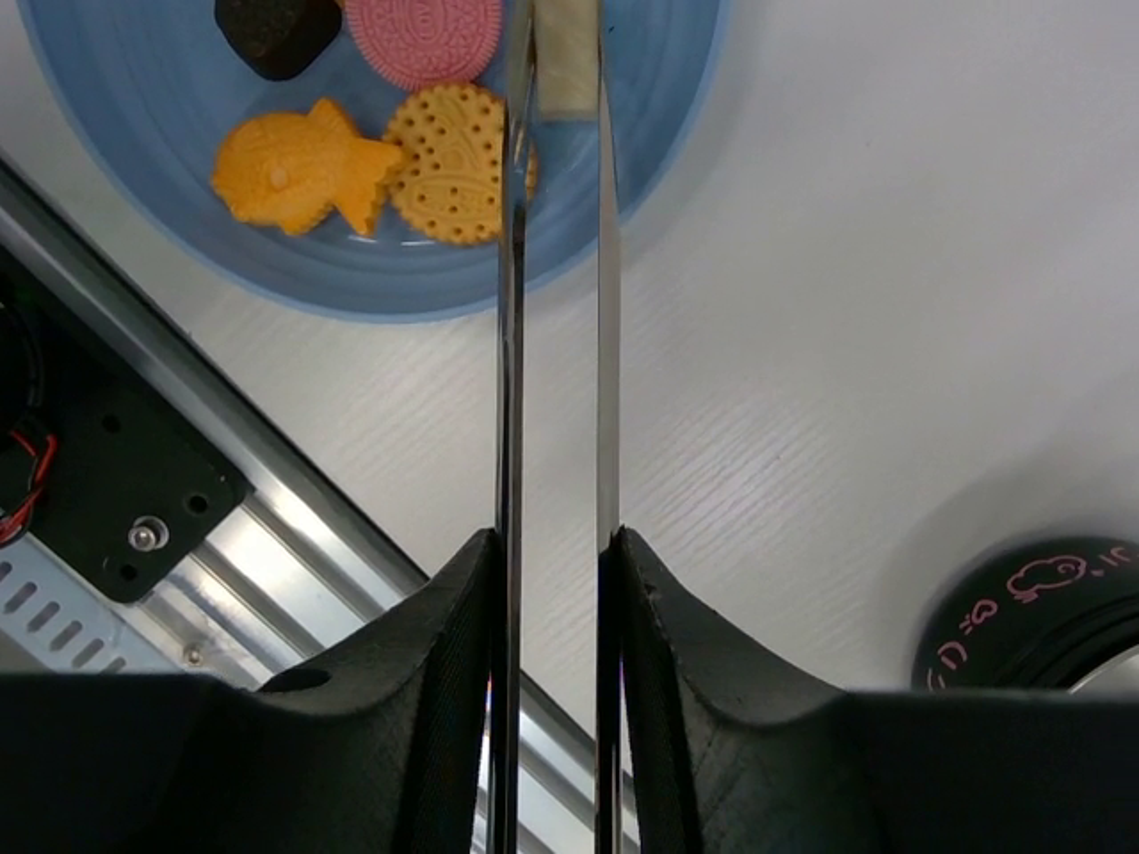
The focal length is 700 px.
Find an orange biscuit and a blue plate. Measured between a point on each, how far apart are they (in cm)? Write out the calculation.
Orange biscuit: pixel (449, 125), depth ≈ 20.3 cm
Blue plate: pixel (152, 88), depth ≈ 21.1 cm
Gap across the image ≈ 9.4 cm
Depth gap = 21.1 - 20.3 = 0.8 cm
Straight-line distance = √(gap across the image² + depth gap²) = √(9.4² + 0.8²) = 9.4 cm
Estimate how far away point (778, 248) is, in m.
0.232
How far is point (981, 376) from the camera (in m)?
0.243
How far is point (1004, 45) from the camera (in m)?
0.214
